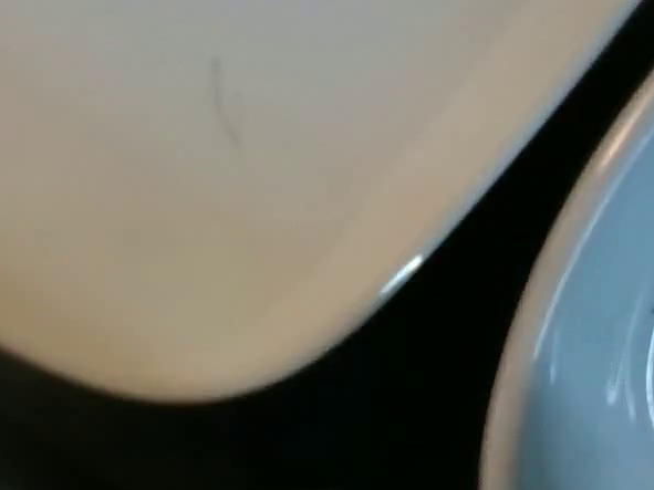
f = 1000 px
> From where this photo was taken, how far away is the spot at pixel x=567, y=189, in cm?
16.2cm
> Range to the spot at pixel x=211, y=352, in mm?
151mm
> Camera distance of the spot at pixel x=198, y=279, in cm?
15.0cm
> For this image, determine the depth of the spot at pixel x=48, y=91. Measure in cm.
14.4cm
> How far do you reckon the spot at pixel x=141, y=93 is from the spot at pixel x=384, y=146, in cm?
3.7cm
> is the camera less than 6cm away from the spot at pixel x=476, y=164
No
